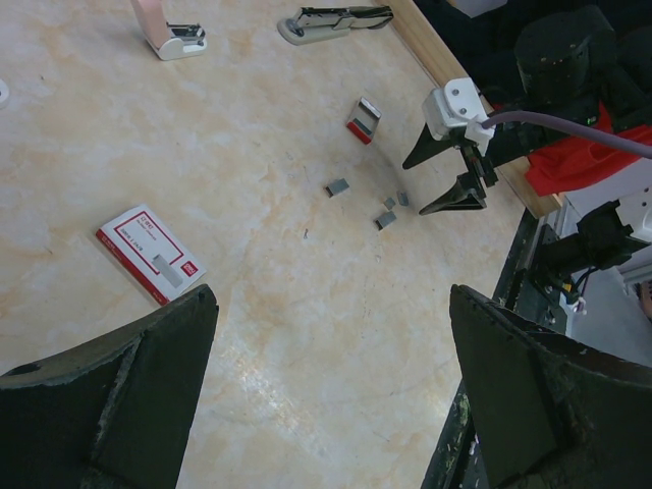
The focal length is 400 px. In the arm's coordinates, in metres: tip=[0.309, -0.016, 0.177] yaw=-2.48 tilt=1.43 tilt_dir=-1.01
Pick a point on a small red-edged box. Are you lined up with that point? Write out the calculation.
Small red-edged box: pixel (365, 116)
Going straight down, the gripper lands at: (203, 378)
Error right in the image ≈ 0.164 m
Error up in the image ≈ 0.367 m
Image right, in the arm's axes = (cos(yaw), sin(yaw)) = (cos(-2.48), sin(-2.48)) = (-0.789, -0.614)
Image up, in the arm's axes = (-sin(yaw), cos(yaw)) = (0.614, -0.789)
Move = error right × image right + error up × image up = 0.164 × (-0.789, -0.614) + 0.367 × (0.614, -0.789) = (0.096, -0.390) m
Goal = tip + move = (0.309, -0.016) + (0.096, -0.390) = (0.405, -0.406) m
Length of the move = √(0.096² + (-0.390)²) = 0.402 m
Lined up (within 0.02 m)? 0.402 ≥ 0.02, so no
